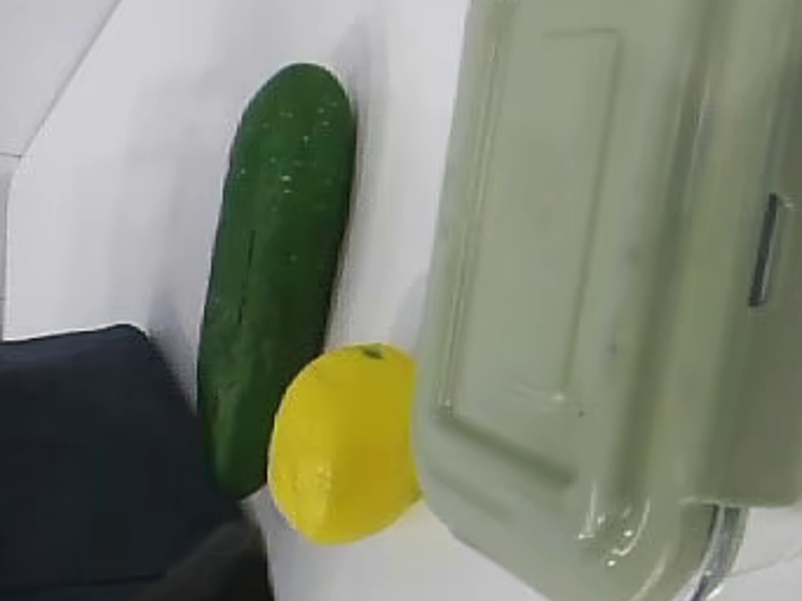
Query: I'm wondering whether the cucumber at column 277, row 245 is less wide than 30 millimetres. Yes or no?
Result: No.
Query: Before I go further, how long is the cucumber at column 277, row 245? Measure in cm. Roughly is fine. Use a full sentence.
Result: Judging from the image, the cucumber at column 277, row 245 is about 17 centimetres long.
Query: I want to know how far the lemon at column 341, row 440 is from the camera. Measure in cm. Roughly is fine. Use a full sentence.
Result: The lemon at column 341, row 440 has a depth from the camera of 34 centimetres.
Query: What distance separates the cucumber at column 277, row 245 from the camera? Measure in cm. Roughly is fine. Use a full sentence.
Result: From the viewpoint of this photo, the cucumber at column 277, row 245 is 42 centimetres away.
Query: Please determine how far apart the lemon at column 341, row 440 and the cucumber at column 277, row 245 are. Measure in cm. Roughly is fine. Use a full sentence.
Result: Between the lemon at column 341, row 440 and the cucumber at column 277, row 245, the distance is 10 centimetres.
